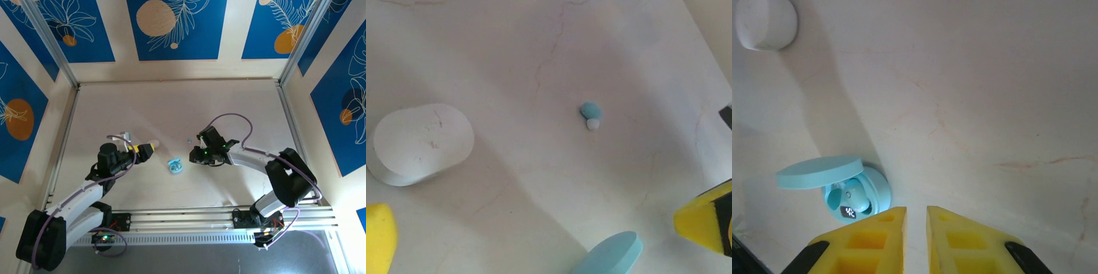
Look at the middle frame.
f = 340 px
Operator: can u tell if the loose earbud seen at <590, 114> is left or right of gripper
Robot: right
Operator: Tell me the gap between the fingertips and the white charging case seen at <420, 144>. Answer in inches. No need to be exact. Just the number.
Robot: 5
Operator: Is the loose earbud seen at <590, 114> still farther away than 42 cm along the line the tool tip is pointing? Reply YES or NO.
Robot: NO
